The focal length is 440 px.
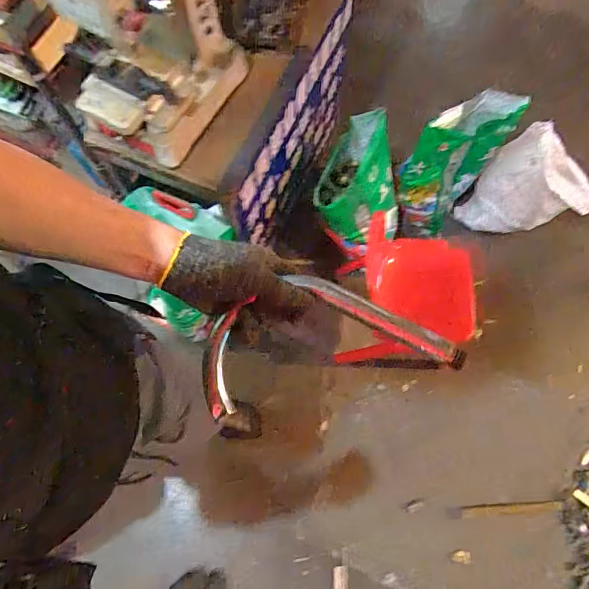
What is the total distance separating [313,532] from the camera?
118.5 centimetres

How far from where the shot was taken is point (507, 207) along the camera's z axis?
149.3cm

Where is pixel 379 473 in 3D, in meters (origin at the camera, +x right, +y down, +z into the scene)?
(0.243, 0.508, 1.243)

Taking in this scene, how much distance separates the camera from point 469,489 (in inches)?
48.13

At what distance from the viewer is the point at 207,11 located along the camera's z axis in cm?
78.5

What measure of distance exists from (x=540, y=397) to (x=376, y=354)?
22.64 inches

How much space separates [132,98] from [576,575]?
1638 millimetres

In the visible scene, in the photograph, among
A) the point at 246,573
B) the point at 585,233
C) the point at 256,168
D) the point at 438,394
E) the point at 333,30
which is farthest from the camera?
the point at 585,233

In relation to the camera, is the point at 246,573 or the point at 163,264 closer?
the point at 163,264

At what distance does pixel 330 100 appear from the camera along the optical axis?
4.332 feet

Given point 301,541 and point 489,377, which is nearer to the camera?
point 301,541

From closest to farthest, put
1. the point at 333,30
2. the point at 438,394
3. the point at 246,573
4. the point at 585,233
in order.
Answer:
the point at 333,30 < the point at 246,573 < the point at 438,394 < the point at 585,233

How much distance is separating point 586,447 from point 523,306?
480mm

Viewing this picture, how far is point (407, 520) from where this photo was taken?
3.963ft

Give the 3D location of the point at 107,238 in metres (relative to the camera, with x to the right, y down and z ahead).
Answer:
(-0.168, -0.050, 0.395)

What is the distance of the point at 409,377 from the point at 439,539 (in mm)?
441

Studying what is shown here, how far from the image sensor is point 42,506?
410mm

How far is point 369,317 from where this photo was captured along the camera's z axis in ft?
1.36

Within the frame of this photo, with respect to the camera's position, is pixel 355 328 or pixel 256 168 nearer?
pixel 256 168

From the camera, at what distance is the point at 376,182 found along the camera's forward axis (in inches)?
46.64

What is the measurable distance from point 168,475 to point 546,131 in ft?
4.79

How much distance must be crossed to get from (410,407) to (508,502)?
0.37 m

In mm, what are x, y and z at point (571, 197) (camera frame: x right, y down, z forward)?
(860, -300, 1361)
